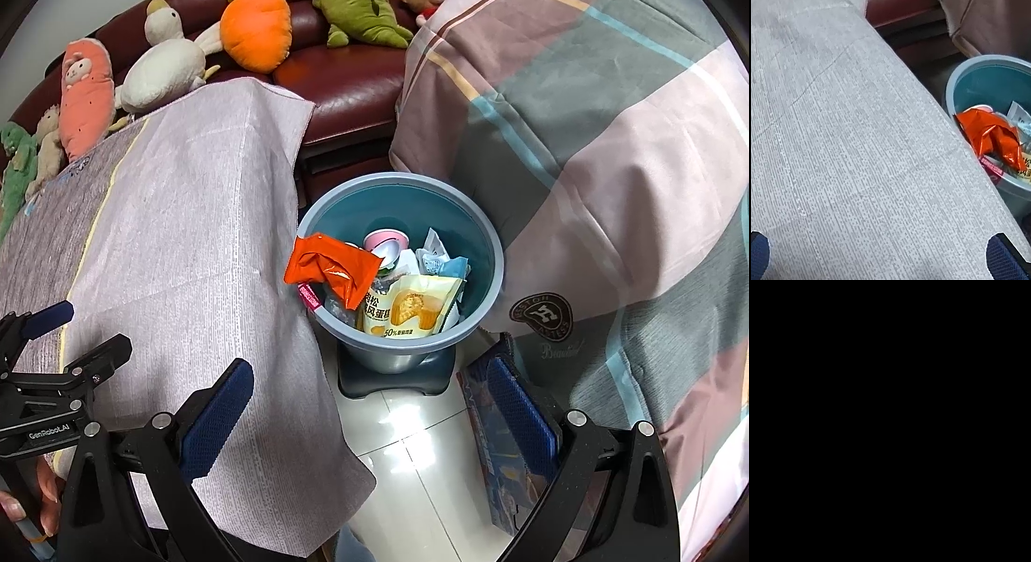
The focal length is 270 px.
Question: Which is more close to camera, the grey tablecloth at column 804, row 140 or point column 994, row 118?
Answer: the grey tablecloth at column 804, row 140

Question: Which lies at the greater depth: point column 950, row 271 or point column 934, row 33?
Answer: point column 934, row 33

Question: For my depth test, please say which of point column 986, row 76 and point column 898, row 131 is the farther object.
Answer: point column 986, row 76

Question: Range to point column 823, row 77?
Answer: about 24 cm

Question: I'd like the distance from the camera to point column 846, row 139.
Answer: about 21 cm

